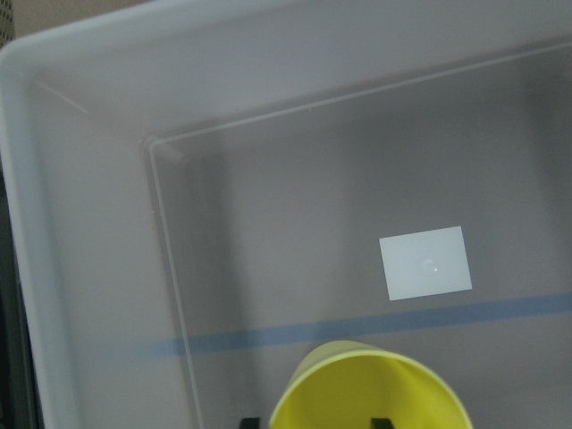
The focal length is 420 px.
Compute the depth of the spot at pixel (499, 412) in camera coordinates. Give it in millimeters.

223

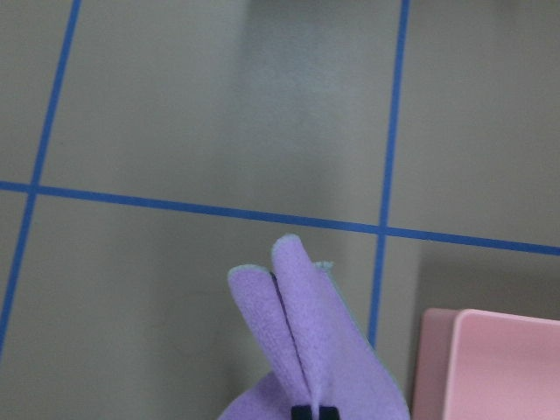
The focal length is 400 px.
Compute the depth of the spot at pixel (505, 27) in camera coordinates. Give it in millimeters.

499

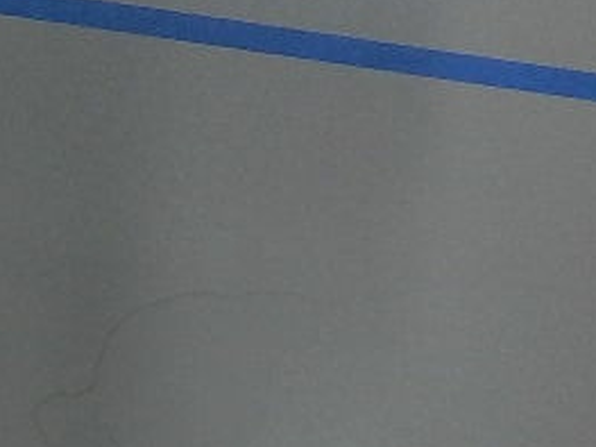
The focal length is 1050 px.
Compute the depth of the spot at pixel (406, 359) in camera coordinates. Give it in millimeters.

375

